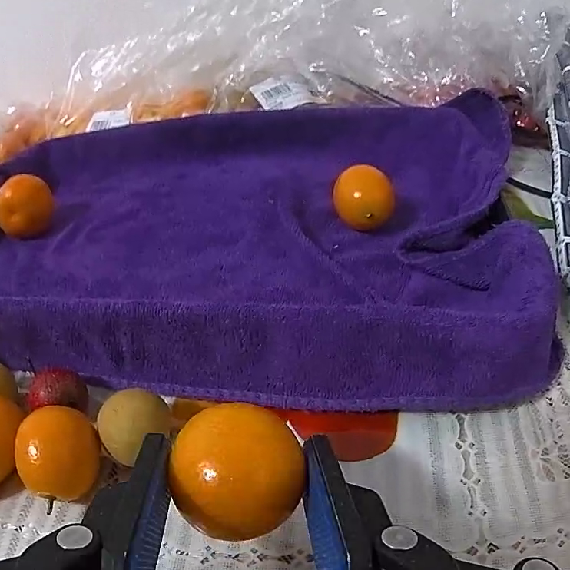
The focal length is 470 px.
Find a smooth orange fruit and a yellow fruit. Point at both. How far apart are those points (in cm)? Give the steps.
Smooth orange fruit: pixel (237, 462), depth ≈ 10.1 cm
Yellow fruit: pixel (135, 413), depth ≈ 15.1 cm
Offset in the image plane ≈ 3.3 cm
Depth offset = 15.1 - 10.1 = 5.0 cm
Distance = √(offset in the image plane² + depth offset²) = √(3.3² + 5.0²) = 6.0 cm
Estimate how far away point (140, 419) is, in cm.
15.0
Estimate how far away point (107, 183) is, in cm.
33.7
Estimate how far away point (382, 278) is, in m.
0.199
